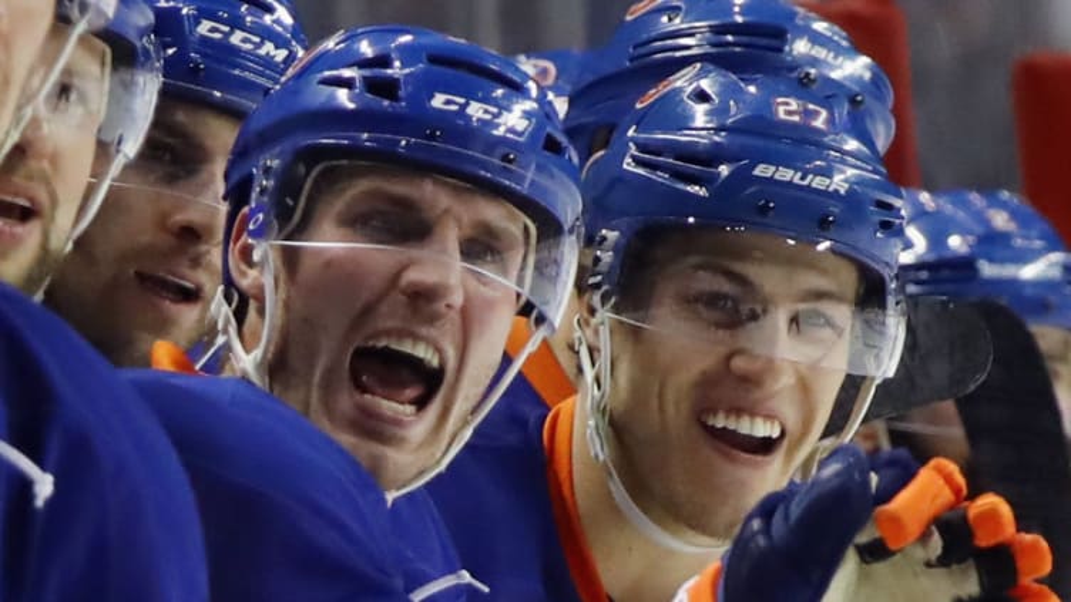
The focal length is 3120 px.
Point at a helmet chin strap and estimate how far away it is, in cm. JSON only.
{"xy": [601, 431], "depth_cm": 205.4}
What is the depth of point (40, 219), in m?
1.61
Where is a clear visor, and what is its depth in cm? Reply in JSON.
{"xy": [436, 232], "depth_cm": 178.8}
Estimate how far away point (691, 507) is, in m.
2.03
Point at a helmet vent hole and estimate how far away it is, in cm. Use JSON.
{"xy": [476, 70], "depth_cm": 183.3}
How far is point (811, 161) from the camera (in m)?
2.02
